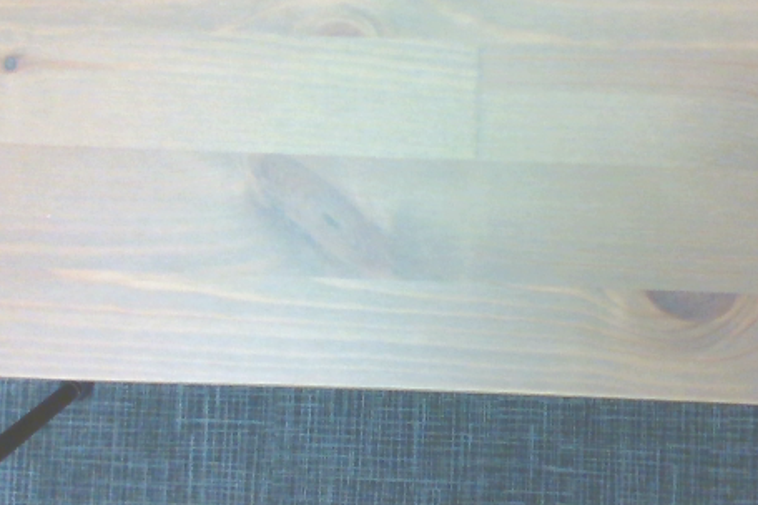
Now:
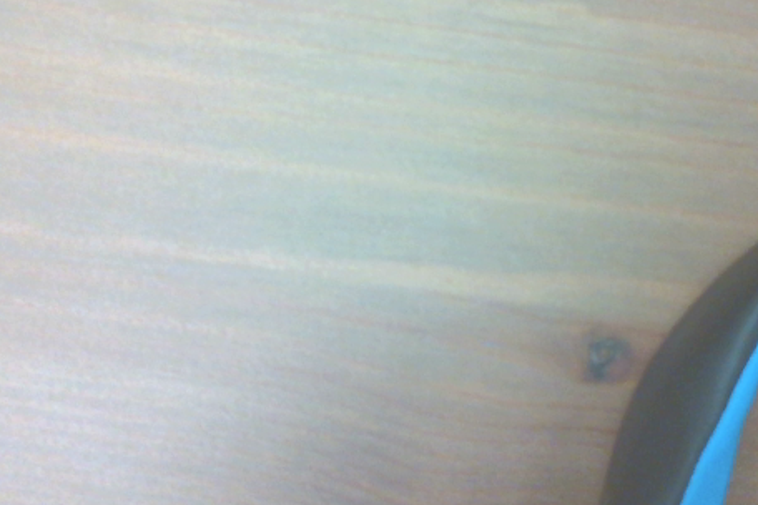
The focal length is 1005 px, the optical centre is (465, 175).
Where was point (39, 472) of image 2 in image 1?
[624, 139]
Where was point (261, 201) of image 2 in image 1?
[700, 21]
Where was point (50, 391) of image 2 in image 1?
[624, 106]
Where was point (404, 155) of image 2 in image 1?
out of view
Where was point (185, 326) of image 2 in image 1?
[675, 74]
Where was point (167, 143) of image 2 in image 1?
[658, 2]
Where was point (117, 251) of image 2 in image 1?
[644, 47]
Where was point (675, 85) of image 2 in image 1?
out of view
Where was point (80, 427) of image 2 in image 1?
[638, 119]
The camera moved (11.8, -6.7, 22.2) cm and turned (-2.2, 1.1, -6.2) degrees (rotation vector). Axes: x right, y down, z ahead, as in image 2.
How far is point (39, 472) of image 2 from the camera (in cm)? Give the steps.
Same point in image 1: (624, 139)
Lens distortion: small
With the camera's turn undone = (624, 139) rotated by (2.2, -1.1, 6.2) degrees = (610, 117)
Disparity in x = 610 - 39 = 571 px
Pixels from centre = 610 - 465 = 145 px
Depth = (focal length * move right - pixels from centre * move ahead) / disparity = (1005 * 11.8 - 145 * 22.2) / 571 = (11859 - 3219) / 571 = 8640 / 571 = 15.1 cm
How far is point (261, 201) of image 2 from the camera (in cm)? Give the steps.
Same point in image 1: (700, 21)
Lens distortion: small
With the camera's turn undone = (700, 21) rotated by (2.2, -1.1, 6.2) degrees = (698, 7)
Disparity in x = 698 - 261 = 437 px
Pixels from centre = 698 - 465 = 233 px
Depth = (focal length * move right - pixels from centre * move ahead) / disparity = (1005 * 11.8 - 233 * 22.2) / 437 = (11859 - 5172.6) / 437 = 6686.4 / 437 = 15.3 cm
